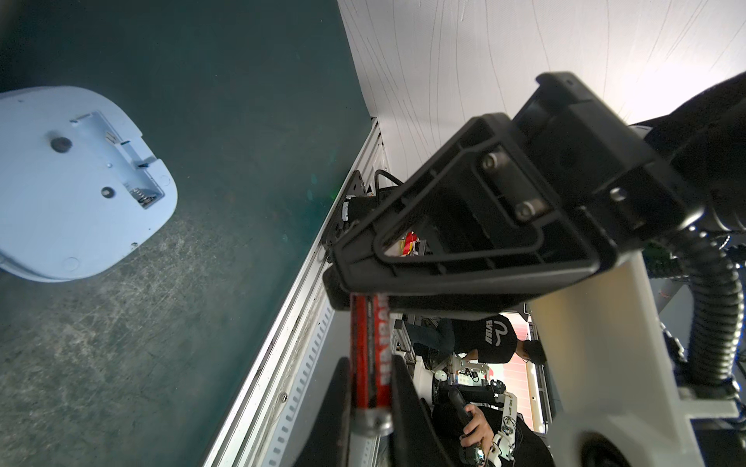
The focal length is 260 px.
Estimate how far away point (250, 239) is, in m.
0.297
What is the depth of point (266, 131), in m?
0.322
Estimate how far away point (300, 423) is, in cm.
38.2
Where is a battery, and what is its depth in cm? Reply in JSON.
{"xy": [371, 372], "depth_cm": 8.8}
